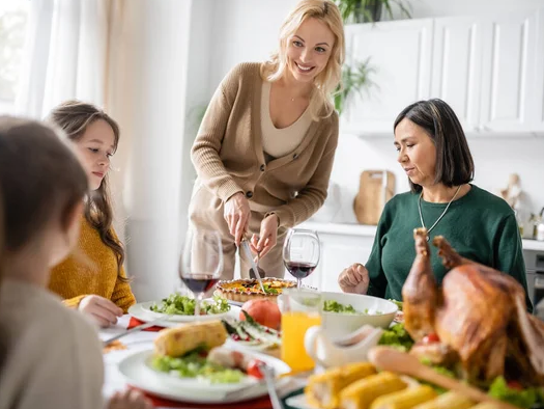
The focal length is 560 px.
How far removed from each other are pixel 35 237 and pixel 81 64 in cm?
352

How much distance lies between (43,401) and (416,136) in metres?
1.45

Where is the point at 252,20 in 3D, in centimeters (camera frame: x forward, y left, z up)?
(480, 17, 157)

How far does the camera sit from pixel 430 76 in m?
3.82

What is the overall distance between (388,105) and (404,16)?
0.80 meters

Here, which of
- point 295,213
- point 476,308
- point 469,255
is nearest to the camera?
point 476,308

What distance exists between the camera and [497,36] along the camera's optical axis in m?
3.64

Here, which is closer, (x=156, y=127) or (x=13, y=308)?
(x=13, y=308)

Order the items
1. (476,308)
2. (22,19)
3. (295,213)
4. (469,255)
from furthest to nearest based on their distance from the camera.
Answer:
(22,19)
(295,213)
(469,255)
(476,308)

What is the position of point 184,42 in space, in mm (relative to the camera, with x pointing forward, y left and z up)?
(4390, 679, 1265)

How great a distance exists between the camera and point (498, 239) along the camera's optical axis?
1.75 m

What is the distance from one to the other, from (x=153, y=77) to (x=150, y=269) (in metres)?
1.50

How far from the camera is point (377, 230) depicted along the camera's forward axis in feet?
6.67

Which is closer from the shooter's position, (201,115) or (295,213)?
(295,213)

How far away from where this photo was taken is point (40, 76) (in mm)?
3651

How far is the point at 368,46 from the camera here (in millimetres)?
3997

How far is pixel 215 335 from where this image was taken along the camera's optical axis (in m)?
0.99

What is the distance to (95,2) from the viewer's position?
13.3ft

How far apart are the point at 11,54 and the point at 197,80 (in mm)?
1451

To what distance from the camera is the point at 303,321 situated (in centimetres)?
102

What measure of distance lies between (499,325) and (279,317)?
0.56 meters

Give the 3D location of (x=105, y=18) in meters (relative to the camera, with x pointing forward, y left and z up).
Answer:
(4.16, 1.23, 1.37)

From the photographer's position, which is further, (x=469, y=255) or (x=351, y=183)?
(x=351, y=183)
